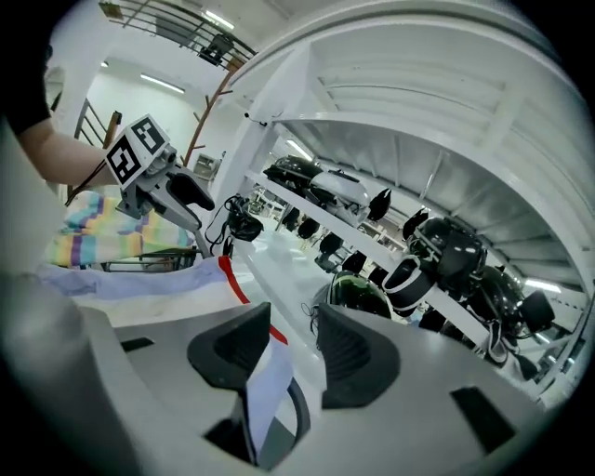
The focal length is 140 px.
Query: Please report the distance between the lens and the point at (333, 284).
A. 64 cm
B. 90 cm
C. 45 cm
D. 127 cm
Result: A
Query: Please report the distance between the lens and the point at (304, 354).
A. 30 cm
B. 21 cm
C. 14 cm
D. 43 cm
Result: D
Query: Please report the distance between the lens and the point at (213, 123).
A. 433 cm
B. 610 cm
C. 307 cm
Result: C
